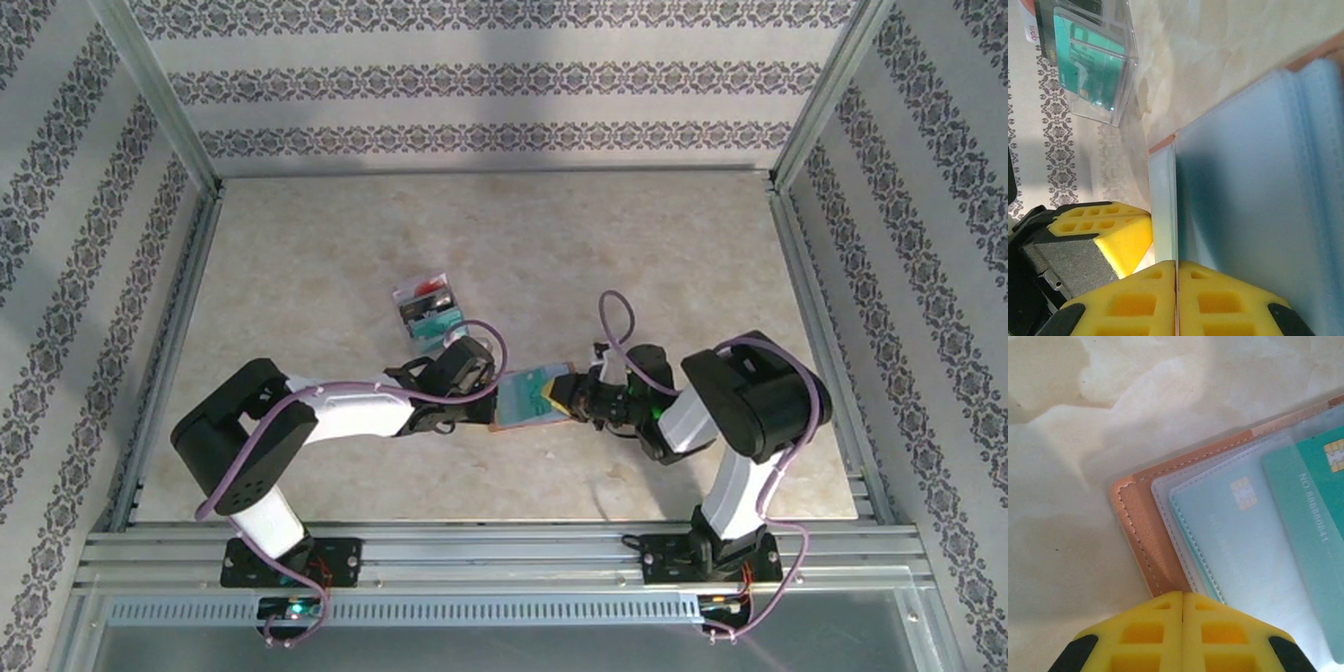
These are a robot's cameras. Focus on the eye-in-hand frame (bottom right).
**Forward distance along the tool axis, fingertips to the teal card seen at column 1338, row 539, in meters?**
Roughly 0.014 m.

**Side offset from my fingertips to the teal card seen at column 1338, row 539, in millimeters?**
Around 56 mm to the right.

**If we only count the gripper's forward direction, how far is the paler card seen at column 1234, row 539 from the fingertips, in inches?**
Approximately 0.5 in.

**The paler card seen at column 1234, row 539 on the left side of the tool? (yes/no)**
no

